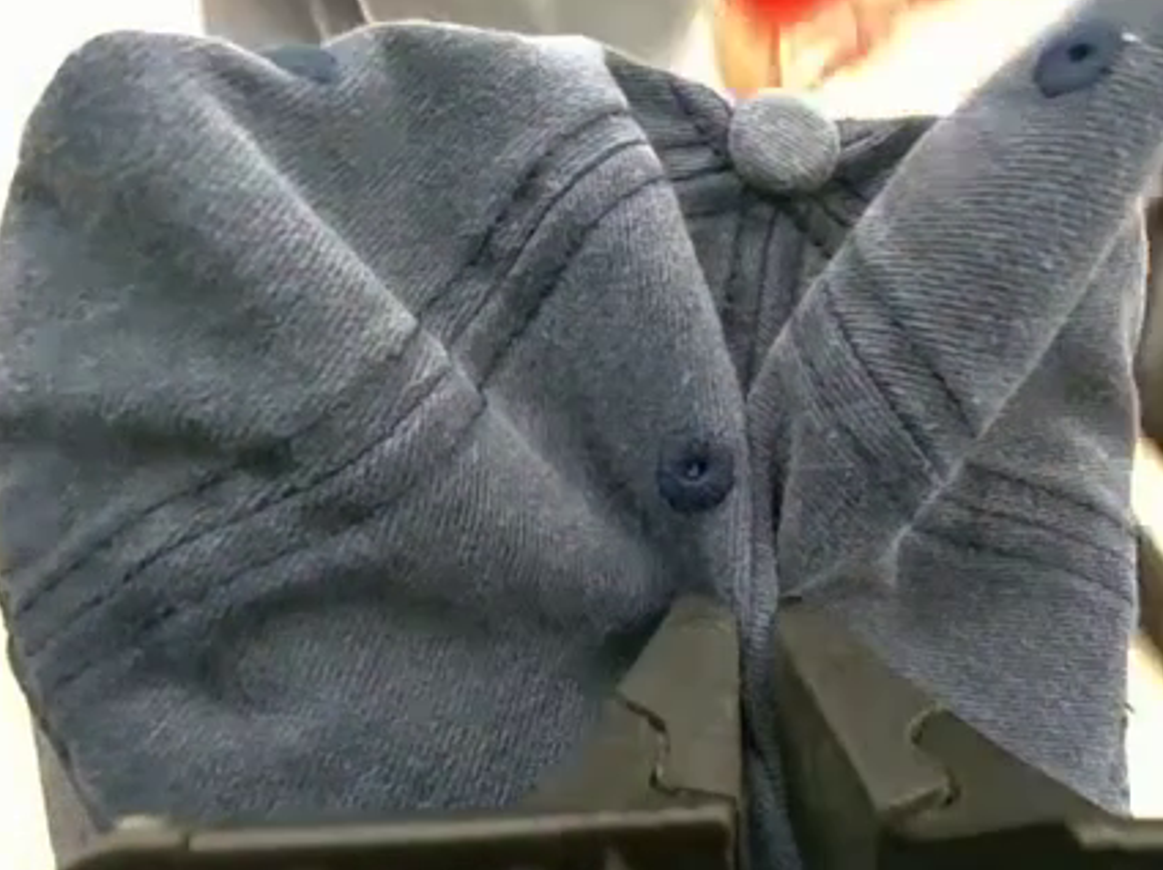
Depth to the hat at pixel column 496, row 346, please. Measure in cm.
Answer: About 11.5 centimeters from the camera.
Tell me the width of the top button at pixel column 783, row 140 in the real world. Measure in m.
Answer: The top button at pixel column 783, row 140: about 0.016 meters.
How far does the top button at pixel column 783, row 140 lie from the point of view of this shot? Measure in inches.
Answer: Maybe 5.1 inches.
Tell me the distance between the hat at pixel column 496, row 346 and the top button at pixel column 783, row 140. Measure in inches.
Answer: Just about 2.1 inches.
